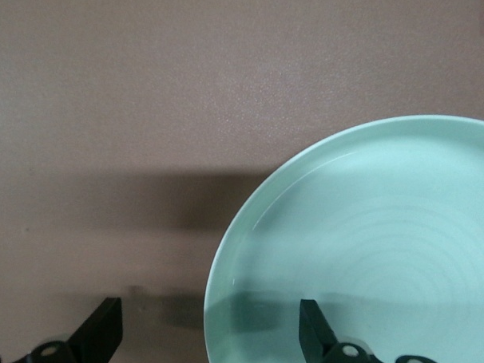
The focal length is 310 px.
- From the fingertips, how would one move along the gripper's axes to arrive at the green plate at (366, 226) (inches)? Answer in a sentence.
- The TCP reaches the green plate after a tool-frame translation of 2.9 inches right, 1.8 inches up and 0.6 inches back.
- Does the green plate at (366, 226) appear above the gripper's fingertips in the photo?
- Yes.
